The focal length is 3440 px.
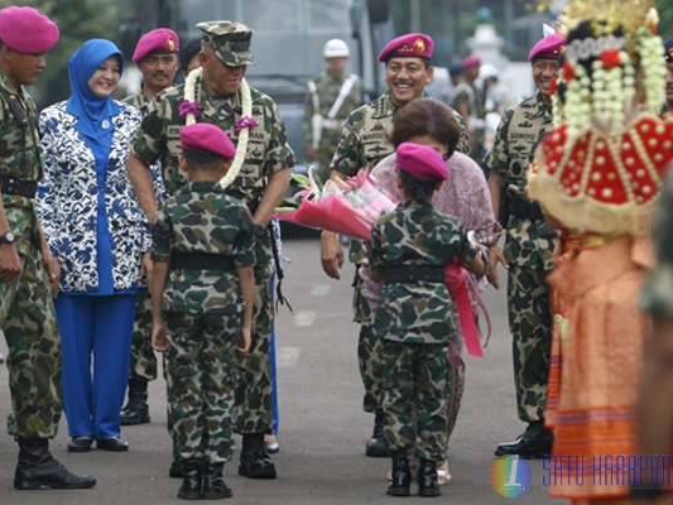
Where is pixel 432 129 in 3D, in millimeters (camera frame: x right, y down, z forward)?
(440, -564, 15780)

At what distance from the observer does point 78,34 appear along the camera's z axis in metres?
78.8

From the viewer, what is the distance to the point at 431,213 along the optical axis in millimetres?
15077

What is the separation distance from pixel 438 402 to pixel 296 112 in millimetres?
27155

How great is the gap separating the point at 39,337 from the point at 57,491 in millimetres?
716

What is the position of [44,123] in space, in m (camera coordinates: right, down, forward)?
(-1.50, -0.67, 17.69)

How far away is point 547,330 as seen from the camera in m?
17.4

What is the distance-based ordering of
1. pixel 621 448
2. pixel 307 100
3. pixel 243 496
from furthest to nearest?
pixel 307 100 → pixel 243 496 → pixel 621 448

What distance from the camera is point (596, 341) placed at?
1083 cm

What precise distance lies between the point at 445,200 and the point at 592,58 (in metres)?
5.12

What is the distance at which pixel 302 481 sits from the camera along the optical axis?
16.3 meters

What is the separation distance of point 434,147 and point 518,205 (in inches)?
70.5

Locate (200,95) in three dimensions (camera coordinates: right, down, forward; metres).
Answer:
(-0.65, -0.75, 16.49)

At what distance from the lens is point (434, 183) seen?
15.1m

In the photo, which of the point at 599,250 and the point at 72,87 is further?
the point at 72,87

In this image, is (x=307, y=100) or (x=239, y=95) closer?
(x=239, y=95)

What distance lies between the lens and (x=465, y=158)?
652 inches

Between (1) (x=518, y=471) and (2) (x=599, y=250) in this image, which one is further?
(1) (x=518, y=471)

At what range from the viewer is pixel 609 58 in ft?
37.0

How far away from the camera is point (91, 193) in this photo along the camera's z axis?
58.2 ft

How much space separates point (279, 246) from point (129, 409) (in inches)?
105

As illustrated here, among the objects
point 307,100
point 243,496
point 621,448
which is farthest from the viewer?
point 307,100

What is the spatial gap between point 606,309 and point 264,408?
6158mm
